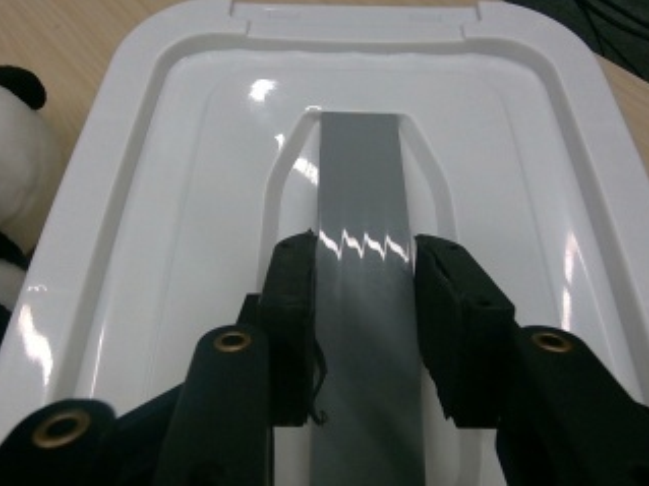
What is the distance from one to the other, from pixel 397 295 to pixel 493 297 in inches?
1.69

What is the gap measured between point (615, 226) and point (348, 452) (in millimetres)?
141

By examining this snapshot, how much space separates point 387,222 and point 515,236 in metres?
0.065

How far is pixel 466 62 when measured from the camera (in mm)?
222

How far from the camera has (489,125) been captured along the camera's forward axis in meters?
0.204

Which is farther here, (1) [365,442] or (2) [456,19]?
(2) [456,19]

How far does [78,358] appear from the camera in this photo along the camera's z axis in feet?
0.456

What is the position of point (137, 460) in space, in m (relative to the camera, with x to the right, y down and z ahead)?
(-0.026, 0.031, 0.062)

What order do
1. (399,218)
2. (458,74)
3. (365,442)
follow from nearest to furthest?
1. (365,442)
2. (399,218)
3. (458,74)

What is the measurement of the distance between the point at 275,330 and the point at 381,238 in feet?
0.222

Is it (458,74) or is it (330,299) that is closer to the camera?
(330,299)

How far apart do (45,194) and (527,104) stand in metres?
0.244

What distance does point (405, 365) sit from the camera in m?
0.106

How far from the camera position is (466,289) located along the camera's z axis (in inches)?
3.27

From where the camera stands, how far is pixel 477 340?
7.8cm

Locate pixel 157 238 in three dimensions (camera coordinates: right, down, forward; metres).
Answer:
(-0.066, -0.002, 0.174)

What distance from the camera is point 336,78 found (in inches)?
8.46

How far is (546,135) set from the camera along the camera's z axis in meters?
0.202

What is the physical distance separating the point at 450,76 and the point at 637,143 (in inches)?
7.07

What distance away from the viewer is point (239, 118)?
0.204 metres

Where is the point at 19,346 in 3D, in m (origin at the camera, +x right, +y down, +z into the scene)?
(-0.090, 0.031, 0.130)

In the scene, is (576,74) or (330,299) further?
(576,74)

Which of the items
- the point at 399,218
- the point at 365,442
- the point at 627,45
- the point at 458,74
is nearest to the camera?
the point at 365,442
